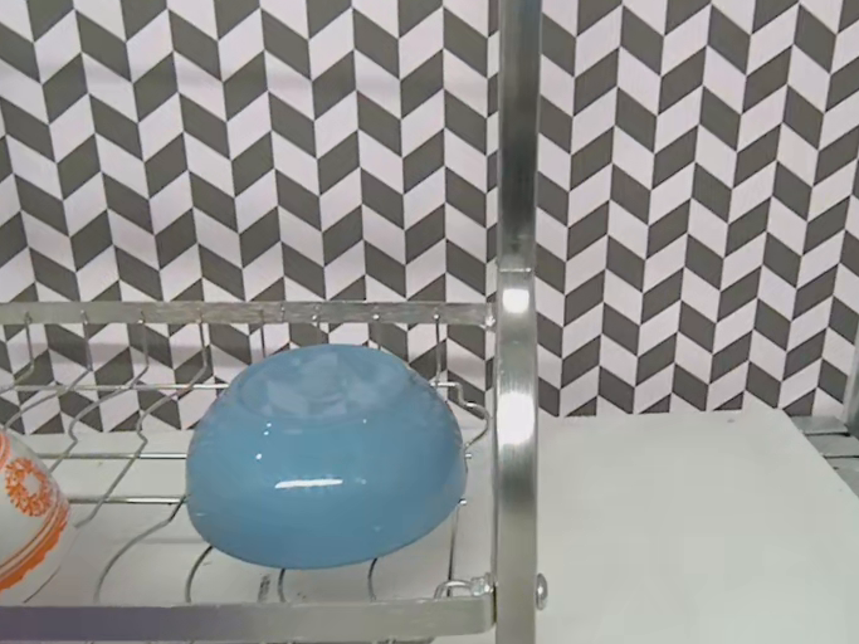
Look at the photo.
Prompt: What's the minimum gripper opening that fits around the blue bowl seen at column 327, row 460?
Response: 10.4 centimeters.

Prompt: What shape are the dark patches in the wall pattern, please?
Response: They are slanted four-sided shapes, like parallelograms.

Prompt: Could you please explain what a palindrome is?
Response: A palindrome is a word or phrase that reads the same forwards and backwards, such as "level".

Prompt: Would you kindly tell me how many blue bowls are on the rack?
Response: There is one blue bowl on the rack.

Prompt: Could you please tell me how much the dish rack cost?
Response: The photo can't show that.

